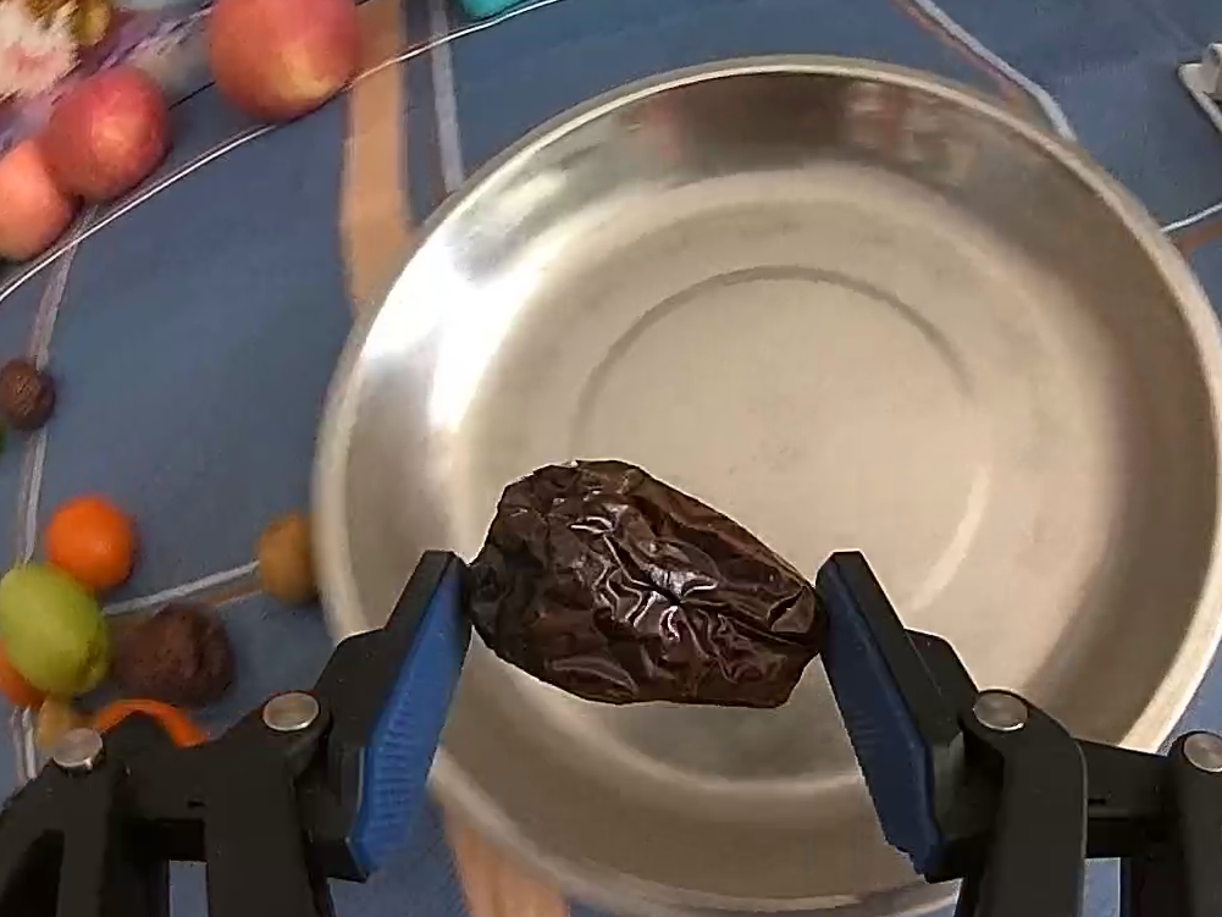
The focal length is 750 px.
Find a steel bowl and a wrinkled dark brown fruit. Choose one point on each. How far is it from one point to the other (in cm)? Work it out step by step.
Steel bowl: at (873, 315), depth ≈ 20.4 cm
Wrinkled dark brown fruit: at (609, 585), depth ≈ 10.1 cm
Gap across the image ≈ 8.4 cm
Depth gap = 20.4 - 10.1 = 10.3 cm
Distance = sqrt(gap across the image^2 + depth gap^2) = sqrt(8.4^2 + 10.3^2) = 13.3 cm
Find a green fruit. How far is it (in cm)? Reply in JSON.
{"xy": [45, 618], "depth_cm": 17.1}
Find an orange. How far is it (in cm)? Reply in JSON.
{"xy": [93, 541], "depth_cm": 20.5}
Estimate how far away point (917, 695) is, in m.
0.076
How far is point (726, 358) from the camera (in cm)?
20.8
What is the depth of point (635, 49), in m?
0.276
